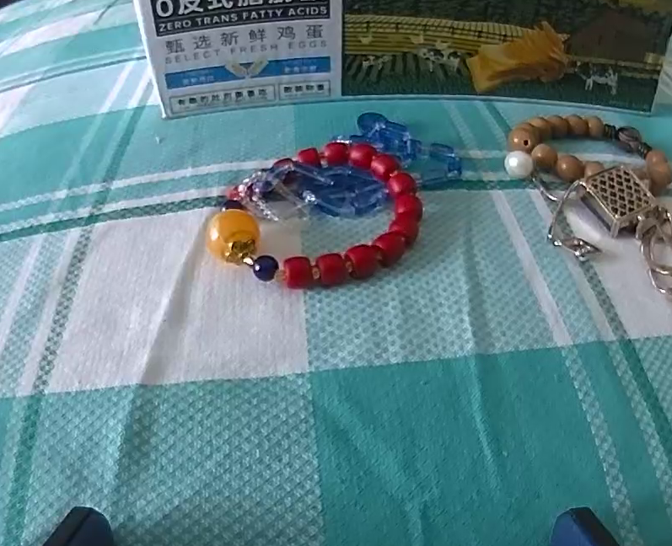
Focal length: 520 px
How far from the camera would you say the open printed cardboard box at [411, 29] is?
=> I'd say 22.2 centimetres.
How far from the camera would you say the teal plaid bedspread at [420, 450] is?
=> I'd say 11.9 centimetres.
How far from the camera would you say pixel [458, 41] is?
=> I'd say 22.8 centimetres.
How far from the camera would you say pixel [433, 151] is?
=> I'd say 20.4 centimetres.
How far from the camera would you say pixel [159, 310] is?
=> I'd say 15.0 centimetres.
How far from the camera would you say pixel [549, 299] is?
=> I'd say 15.4 centimetres.
